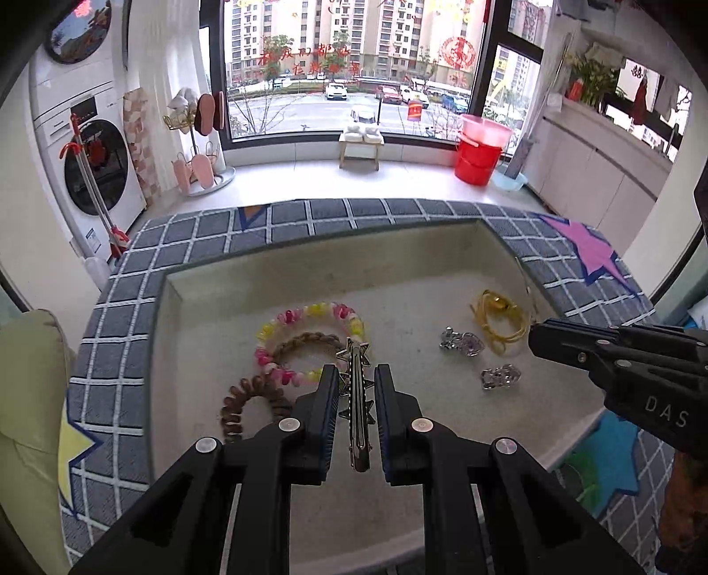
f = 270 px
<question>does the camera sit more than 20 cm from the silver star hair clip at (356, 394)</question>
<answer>Nope.</answer>
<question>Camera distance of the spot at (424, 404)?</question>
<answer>Approximately 15.9 cm.</answer>
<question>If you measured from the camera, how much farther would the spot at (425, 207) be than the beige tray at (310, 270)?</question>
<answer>Approximately 9.6 cm.</answer>
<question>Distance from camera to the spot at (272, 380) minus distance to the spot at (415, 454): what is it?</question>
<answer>Approximately 7.5 cm.</answer>
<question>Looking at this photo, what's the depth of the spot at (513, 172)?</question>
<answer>Approximately 161.3 cm.</answer>
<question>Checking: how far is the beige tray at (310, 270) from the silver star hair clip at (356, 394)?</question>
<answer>Approximately 11.9 cm.</answer>
